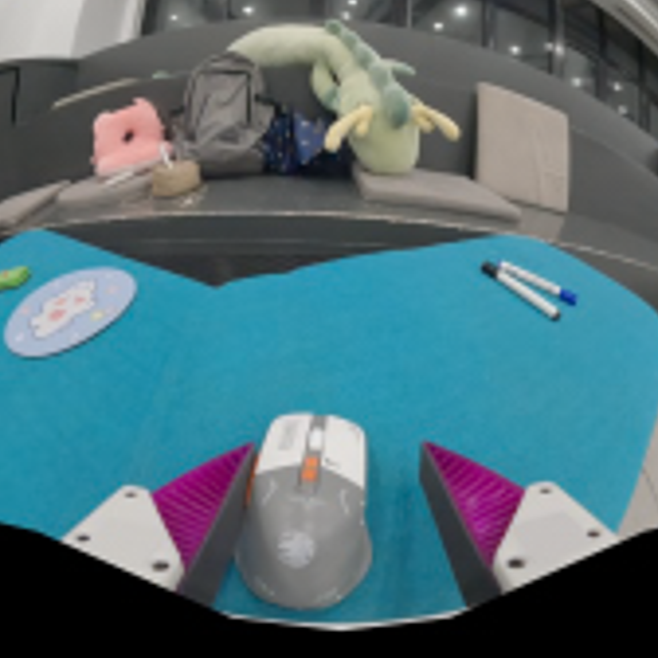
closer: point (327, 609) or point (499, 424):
Point (327, 609).
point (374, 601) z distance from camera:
13.4 cm.
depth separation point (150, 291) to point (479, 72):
95.3 cm.
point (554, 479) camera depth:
19.4 cm.
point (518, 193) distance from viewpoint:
110.0 cm.
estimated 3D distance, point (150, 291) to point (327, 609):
38.0 cm.
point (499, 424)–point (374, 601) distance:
16.9 cm.
